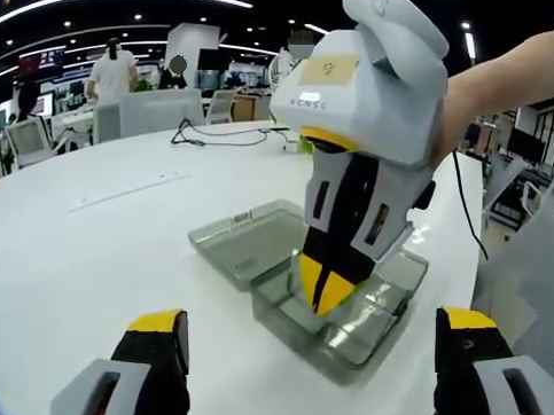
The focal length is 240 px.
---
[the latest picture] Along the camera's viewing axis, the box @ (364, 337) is 7.6 inches out.
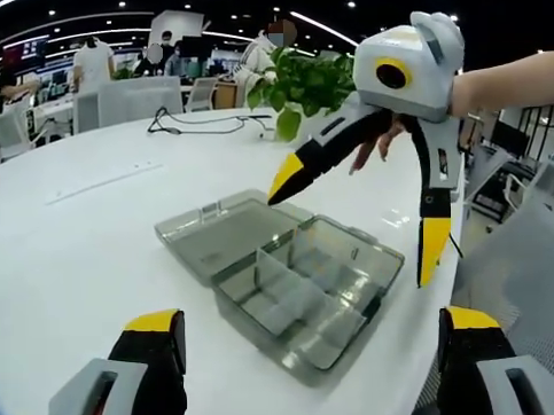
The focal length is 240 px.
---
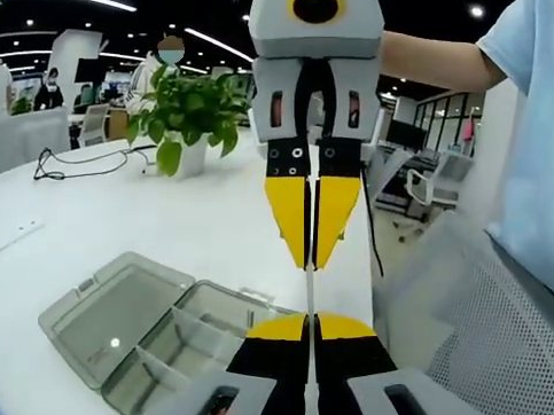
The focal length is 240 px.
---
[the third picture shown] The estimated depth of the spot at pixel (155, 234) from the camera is 14.3 inches.
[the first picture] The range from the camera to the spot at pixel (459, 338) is 2.5 inches.
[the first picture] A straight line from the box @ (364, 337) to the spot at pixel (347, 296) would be 3.3 inches long.
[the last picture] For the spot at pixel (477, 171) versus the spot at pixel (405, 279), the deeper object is the spot at pixel (477, 171).
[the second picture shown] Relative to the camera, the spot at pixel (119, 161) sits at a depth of 19.2 inches.
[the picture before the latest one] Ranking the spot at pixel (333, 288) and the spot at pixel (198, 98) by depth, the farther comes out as the spot at pixel (198, 98).
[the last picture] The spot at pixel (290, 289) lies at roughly 11.9 inches from the camera.
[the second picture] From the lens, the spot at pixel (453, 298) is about 10.0 inches away.
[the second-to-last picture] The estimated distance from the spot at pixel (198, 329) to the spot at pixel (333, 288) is 5.6 inches.
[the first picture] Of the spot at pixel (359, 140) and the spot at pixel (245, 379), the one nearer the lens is the spot at pixel (359, 140).
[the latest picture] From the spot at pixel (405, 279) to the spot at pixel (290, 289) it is 6.1 inches.
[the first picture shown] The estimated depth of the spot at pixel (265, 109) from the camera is 160.6 inches.
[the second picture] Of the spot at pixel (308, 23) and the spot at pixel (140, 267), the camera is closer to the spot at pixel (140, 267).
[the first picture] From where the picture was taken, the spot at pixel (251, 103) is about 157.9 inches away.
